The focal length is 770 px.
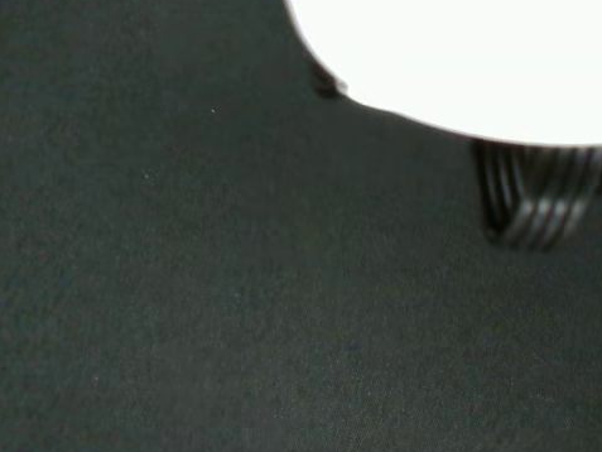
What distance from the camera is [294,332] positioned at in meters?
0.23

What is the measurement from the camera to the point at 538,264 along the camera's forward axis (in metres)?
0.22

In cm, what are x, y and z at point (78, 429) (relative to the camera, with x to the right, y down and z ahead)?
(-6.9, 6.4, 24.2)

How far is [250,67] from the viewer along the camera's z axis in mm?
229

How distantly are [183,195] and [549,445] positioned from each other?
5.17 inches

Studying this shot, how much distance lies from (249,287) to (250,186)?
0.100 ft

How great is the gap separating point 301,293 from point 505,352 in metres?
0.06

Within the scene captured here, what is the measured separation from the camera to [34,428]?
244 millimetres

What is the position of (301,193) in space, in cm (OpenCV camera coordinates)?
(0.0, -1.0, 22.9)

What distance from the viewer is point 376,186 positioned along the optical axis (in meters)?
0.23

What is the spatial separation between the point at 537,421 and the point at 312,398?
67mm

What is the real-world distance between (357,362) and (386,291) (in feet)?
0.08

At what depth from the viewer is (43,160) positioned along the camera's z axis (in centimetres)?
23.8

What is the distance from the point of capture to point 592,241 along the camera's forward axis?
0.719 feet

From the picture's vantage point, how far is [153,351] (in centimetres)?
23.8

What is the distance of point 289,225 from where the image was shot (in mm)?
230

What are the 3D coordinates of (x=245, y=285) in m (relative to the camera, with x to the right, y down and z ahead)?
(-0.017, 0.018, 0.233)
